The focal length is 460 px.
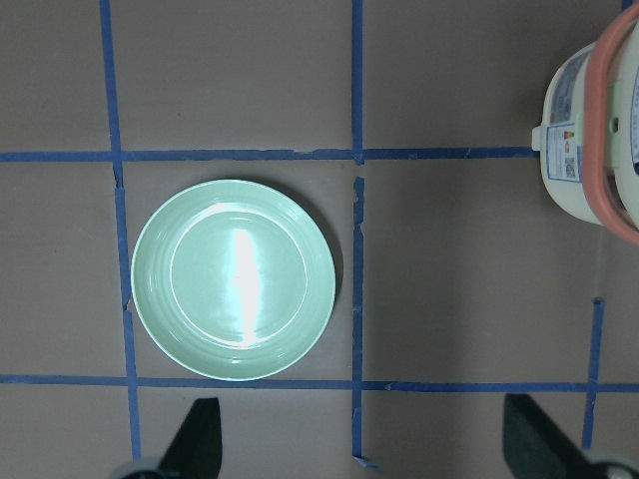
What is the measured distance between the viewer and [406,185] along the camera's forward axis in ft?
1.50

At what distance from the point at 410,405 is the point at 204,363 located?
224 mm

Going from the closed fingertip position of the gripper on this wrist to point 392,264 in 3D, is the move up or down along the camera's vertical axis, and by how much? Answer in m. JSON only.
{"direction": "up", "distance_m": 0.032}

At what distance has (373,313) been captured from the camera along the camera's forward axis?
0.48 metres

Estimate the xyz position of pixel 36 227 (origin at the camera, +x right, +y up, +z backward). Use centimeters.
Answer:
(-30.0, 1.2, -48.1)

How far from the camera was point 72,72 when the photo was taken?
0.45 m

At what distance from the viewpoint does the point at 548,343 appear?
1.560 ft

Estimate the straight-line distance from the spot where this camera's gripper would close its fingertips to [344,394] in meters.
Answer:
0.35

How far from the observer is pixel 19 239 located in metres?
0.48

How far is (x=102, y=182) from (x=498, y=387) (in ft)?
1.52

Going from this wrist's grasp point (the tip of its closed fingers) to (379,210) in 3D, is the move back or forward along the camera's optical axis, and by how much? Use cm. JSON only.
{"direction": "forward", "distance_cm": 30.2}

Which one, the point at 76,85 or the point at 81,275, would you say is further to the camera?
the point at 81,275

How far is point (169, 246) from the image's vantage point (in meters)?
0.47

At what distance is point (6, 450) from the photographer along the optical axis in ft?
1.72

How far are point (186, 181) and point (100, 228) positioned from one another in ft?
0.34

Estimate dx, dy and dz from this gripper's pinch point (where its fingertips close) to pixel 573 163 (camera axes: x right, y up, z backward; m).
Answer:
(0.180, 0.117, -0.194)

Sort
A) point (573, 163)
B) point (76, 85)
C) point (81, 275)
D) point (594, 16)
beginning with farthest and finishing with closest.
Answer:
point (81, 275), point (76, 85), point (594, 16), point (573, 163)

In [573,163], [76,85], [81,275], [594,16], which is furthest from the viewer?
[81,275]

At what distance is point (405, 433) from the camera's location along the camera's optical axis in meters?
0.50

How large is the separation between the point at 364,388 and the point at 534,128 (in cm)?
31.3

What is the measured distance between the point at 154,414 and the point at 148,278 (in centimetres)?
15.7

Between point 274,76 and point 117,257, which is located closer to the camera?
point 274,76

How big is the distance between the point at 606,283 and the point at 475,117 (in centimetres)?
21.4

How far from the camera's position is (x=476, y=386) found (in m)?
0.49

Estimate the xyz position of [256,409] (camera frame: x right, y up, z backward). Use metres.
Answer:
(-0.074, -0.186, -0.502)

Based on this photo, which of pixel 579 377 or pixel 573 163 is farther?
pixel 579 377

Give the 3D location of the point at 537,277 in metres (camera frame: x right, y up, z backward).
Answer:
(0.215, -0.040, -0.465)
